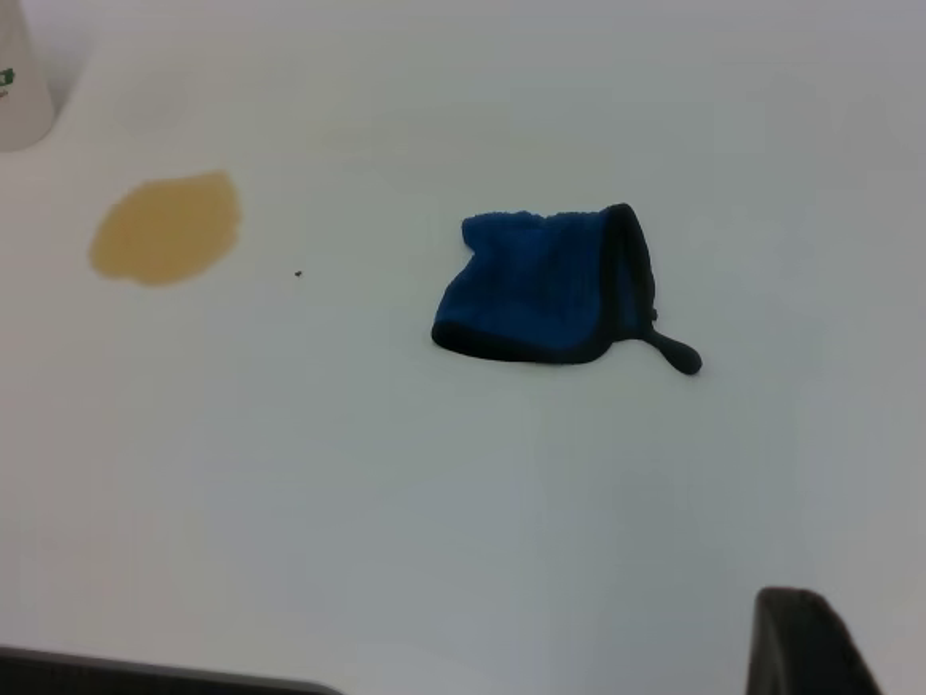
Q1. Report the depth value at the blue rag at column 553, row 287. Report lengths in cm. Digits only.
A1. 58.0

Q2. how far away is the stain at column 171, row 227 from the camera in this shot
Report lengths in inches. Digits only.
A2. 24.1

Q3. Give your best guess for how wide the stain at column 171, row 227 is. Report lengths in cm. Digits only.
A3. 9.0

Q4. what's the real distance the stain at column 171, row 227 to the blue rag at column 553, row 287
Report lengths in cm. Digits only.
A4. 24.4

